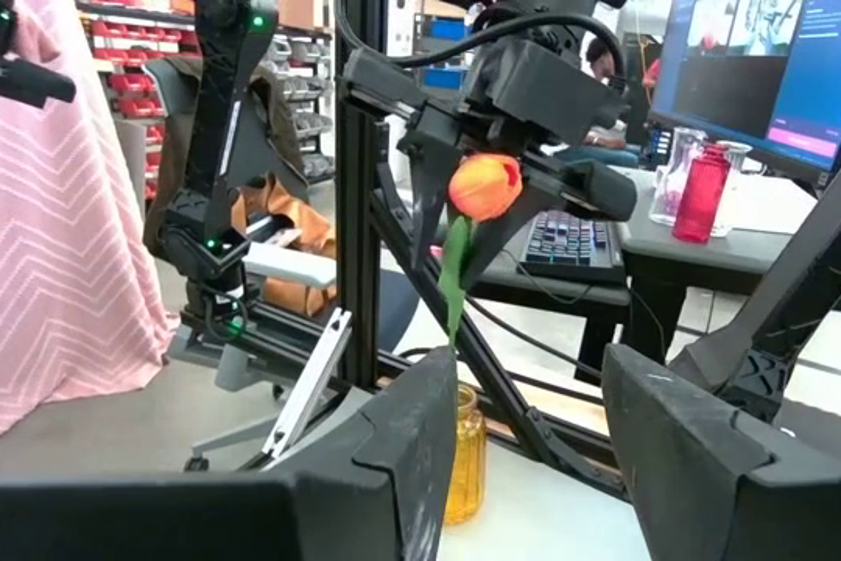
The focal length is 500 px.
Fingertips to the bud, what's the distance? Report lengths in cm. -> 19.1 cm
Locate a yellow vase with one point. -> (468,452)
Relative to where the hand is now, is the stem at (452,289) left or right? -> Left
